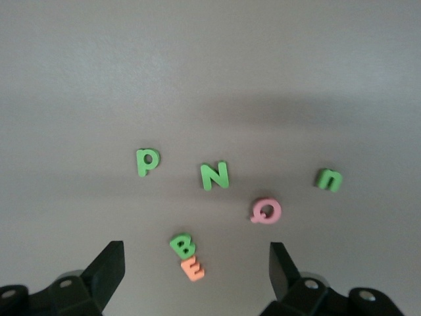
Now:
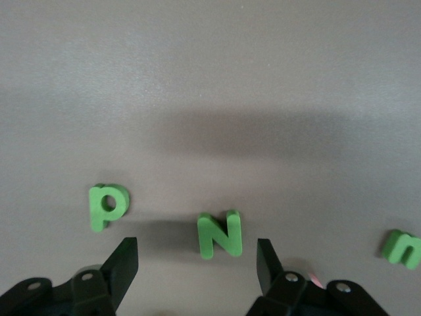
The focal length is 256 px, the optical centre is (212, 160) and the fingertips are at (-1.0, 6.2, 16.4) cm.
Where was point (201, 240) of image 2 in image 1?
[203, 179]
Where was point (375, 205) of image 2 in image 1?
[310, 153]
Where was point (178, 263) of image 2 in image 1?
[190, 194]
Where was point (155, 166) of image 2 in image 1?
[174, 135]
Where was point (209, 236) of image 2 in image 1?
[208, 176]
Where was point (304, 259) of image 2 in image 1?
[268, 189]
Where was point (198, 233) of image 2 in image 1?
[201, 175]
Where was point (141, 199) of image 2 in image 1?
[167, 156]
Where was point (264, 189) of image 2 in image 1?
[240, 146]
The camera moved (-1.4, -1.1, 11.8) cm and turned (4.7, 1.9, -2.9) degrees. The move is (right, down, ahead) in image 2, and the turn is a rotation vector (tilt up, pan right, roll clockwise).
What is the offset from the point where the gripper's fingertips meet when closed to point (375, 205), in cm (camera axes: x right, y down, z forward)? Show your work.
Same point in image 1: (310, 153)
Lens distortion: small
With the camera's turn undone = (310, 153) rotated by (-4.7, -1.9, 2.9) degrees = (300, 179)
Shift in x = 300 - 375 = -75 px
Pixels from centre = 300 - 212 = 88 px
Depth = (focal length * move right - pixels from centre * move ahead) / shift = (256 * (-1.4) - 88 * 11.8) / (-75) = (-358.4 - 1038.4) / (-75) = -1396.8 / (-75) = 18.6 cm
Right of the camera = (x - centre x) * depth / focal length = (375 - 212) * 18.6 / 256 = 11.8 cm
Down from the camera = (y - centre y) * depth / focal length = (205 - 160) * 18.6 / 256 = 3.3 cm
Offset = (right, down, depth) - fingertips = (11.8, 3.3, 18.6) - (-1.0, 6.2, 16.4) = (12.8, -2.9, 2.2) cm
Between the fingers? no
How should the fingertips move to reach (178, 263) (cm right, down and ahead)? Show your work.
Same point in image 1: (190, 194)
Lens distortion: small
With the camera's turn undone = (190, 194) rotated by (-4.7, -1.9, 2.9) degrees = (179, 214)
Shift in y = 214 - 263 = -49 px
Pixels from centre = 214 - 160 = 54 px
Depth = (focal length * move down - pixels from centre * move ahead) / shift = (256 * (-1.1) - 54 * 11.8) / (-49) = (-281.6 - 637.2) / (-49) = -918.8 / (-49) = 18.8 cm
Right of the camera = (x - centre x) * depth / focal length = (178 - 212) * 18.8 / 256 = -2.5 cm
Down from the camera = (y - centre y) * depth / focal length = (263 - 160) * 18.8 / 256 = 7.6 cm
Offset = (right, down, depth) - fingertips = (-2.5, 7.6, 18.8) - (-1.0, 6.2, 16.4) = (-1.5, 1.4, 2.4) cm
Between the fingers? no
